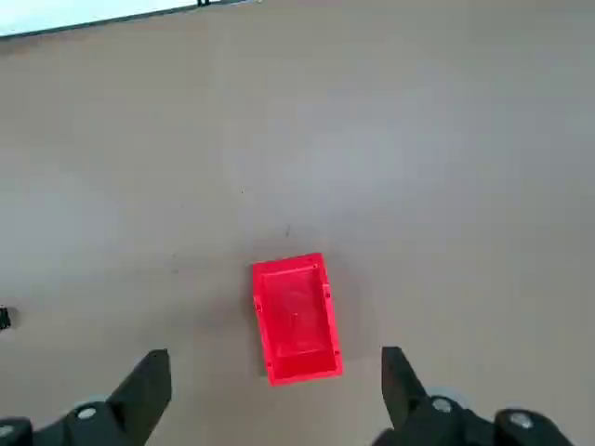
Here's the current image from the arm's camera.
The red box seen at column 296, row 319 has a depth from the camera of 59 cm.
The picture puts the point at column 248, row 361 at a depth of 61 cm.
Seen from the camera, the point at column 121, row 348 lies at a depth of 60 cm.
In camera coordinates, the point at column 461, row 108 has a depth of 58 cm.
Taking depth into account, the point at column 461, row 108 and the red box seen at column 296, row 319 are 44 cm apart.
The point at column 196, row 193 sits 59 cm from the camera.
